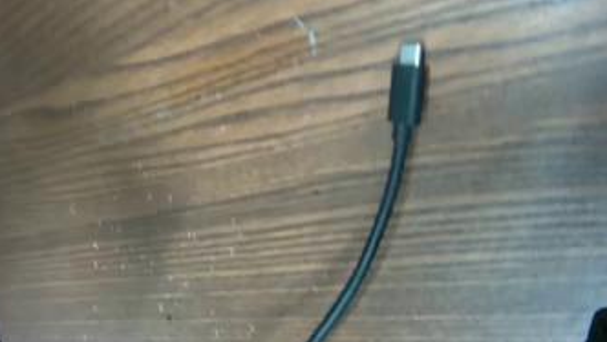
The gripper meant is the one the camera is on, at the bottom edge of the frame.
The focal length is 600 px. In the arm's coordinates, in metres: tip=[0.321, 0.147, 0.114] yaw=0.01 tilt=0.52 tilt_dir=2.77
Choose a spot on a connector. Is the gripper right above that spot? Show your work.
Connector: at (406, 88)
Spot straight below the gripper: (471, 149)
Gap right in the image: about -0.021 m
Gap up in the image: about 0.019 m
Image right, in the arm's axes = (cos(yaw), sin(yaw)) = (cos(0.01), sin(0.01)) = (1.000, 0.010)
Image up, in the arm's axes = (-sin(yaw), cos(yaw)) = (-0.010, 1.000)
Move = gap right * image right + gap up * image up = -0.021 * (1.000, 0.010) + 0.019 * (-0.010, 1.000) = (-0.021, 0.019) m
New position = tip + move = (0.321, 0.147) + (-0.021, 0.019) = (0.300, 0.166) m
Distance to move = sqrt((-0.021)^2 + 0.019^2) = 0.028 m
Lined up (within 0.02 m)? 0.028 >= 0.02, so no
